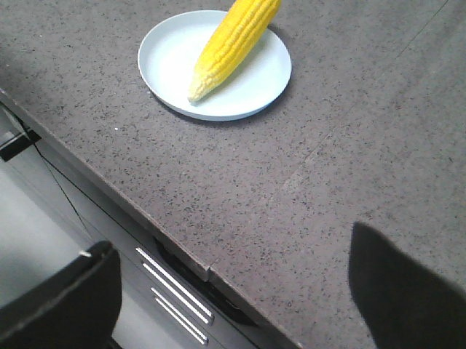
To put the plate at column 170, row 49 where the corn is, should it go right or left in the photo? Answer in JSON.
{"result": "right"}
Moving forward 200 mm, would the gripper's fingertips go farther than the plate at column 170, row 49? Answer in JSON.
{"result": false}
